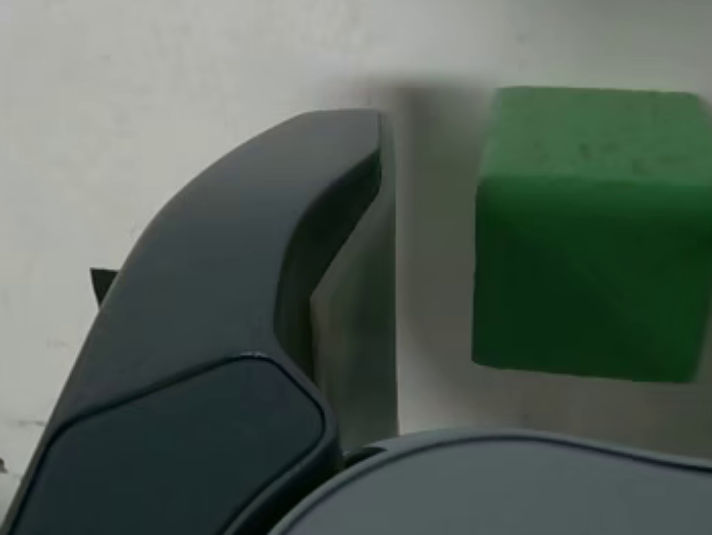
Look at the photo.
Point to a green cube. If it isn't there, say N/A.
(600, 235)
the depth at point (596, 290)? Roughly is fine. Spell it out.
twelve centimetres
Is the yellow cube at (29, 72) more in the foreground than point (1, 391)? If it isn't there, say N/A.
N/A
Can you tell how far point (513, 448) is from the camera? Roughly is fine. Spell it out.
six centimetres
